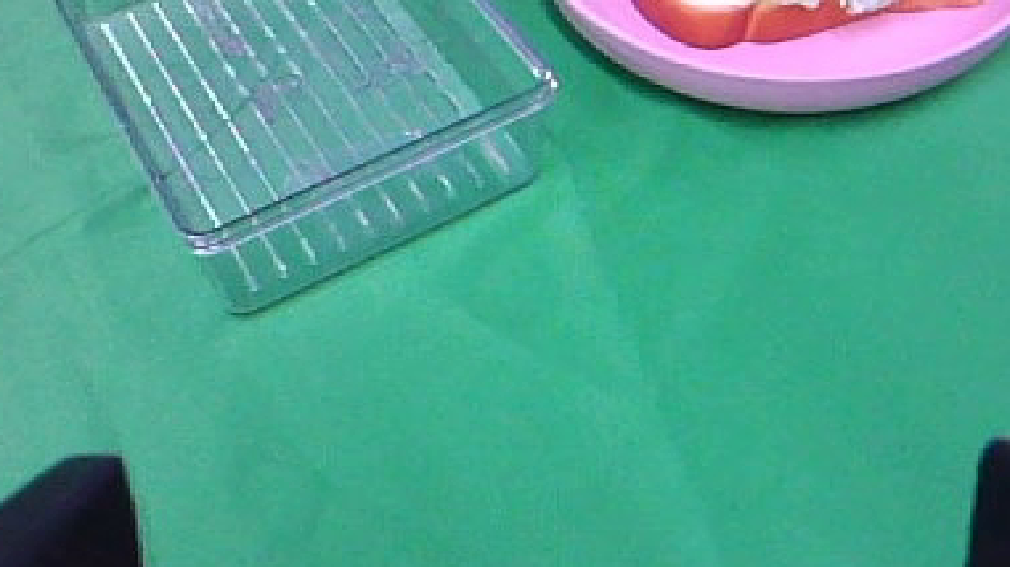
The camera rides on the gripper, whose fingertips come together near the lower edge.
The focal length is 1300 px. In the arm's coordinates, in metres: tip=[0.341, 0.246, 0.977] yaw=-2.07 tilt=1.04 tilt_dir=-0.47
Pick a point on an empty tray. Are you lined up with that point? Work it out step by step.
Empty tray: pixel (279, 70)
Spot straight below the gripper: below the picture
Error right in the picture ≈ -0.113 m
Error up in the picture ≈ 0.309 m
Picture right, in the arm's axes = (cos(yaw), sin(yaw)) = (cos(-2.07), sin(-2.07)) = (-0.479, -0.878)
Picture up, in the arm's axes = (-sin(yaw), cos(yaw)) = (0.878, -0.479)
Move = error right * picture right + error up * picture up = -0.113 * (-0.479, -0.878) + 0.309 * (0.878, -0.479) = (0.325, -0.049) m
Target = tip + move = (0.341, 0.246) + (0.325, -0.049) = (0.666, 0.197) m
Distance to move = sqrt(0.325^2 + (-0.049)^2) = 0.329 m
Lined up (within 0.02 m)? 0.329 >= 0.02, so no
